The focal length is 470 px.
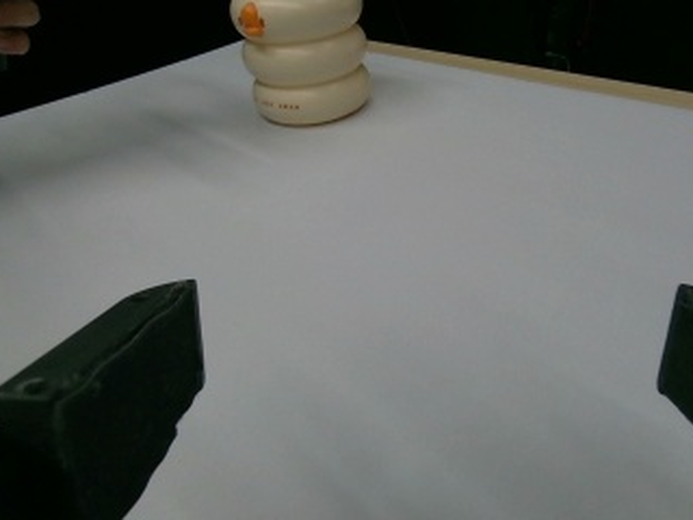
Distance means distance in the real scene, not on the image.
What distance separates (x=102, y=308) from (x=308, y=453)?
0.145m

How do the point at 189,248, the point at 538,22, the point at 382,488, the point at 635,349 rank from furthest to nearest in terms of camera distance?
the point at 538,22
the point at 189,248
the point at 635,349
the point at 382,488

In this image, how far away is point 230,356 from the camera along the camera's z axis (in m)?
0.212

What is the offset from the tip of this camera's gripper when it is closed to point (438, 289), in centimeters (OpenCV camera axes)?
(2.7, 0.8, 11.3)

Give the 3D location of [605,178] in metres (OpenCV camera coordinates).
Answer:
(0.159, -0.050, 0.277)

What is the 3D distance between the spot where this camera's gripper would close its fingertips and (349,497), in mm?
86

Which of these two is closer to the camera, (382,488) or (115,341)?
(115,341)

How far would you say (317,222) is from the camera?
0.283m

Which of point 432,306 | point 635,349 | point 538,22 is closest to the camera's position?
point 635,349

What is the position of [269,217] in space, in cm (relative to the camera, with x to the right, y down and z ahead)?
(-4.7, -2.6, 29.5)

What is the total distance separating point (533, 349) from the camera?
0.188m

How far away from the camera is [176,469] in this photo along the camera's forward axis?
174mm

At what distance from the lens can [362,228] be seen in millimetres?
271

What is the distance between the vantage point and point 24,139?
456 mm

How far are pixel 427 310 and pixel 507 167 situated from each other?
14.0 cm

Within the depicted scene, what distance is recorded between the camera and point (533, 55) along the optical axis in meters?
1.463

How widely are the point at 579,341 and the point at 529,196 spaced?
11.3cm

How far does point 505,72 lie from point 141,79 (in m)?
0.418

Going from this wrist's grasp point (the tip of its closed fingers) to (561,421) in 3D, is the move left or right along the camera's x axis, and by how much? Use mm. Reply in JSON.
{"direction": "right", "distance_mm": 59}

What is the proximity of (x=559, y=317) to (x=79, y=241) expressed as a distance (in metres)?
0.282

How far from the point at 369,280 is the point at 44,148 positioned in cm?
35.7

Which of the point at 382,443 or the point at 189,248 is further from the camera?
the point at 189,248

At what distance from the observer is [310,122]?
389mm

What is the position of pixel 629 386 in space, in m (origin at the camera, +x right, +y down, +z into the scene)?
(0.106, 0.048, 0.168)

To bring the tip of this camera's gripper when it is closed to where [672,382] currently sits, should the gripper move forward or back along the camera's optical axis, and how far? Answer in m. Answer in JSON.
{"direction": "back", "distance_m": 0.033}

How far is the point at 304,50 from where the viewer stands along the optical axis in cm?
35.3

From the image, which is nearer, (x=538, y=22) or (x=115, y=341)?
(x=115, y=341)
